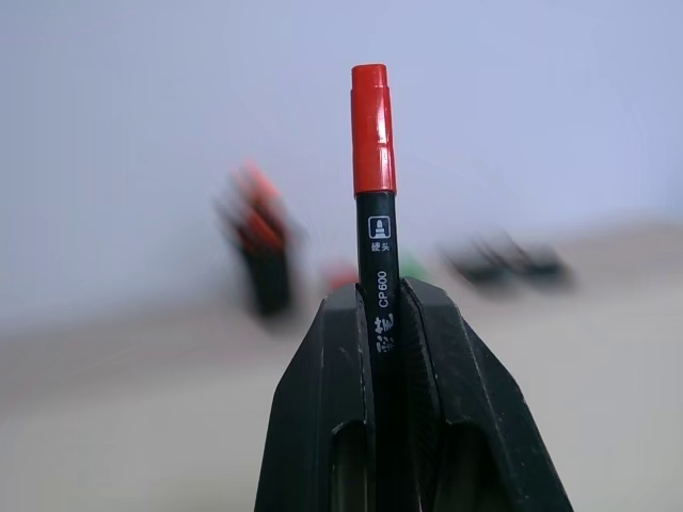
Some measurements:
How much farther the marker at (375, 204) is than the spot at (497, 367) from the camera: 0.03 meters.
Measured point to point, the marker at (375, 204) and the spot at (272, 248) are 0.40 meters apart.
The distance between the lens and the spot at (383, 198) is 0.10 meters.
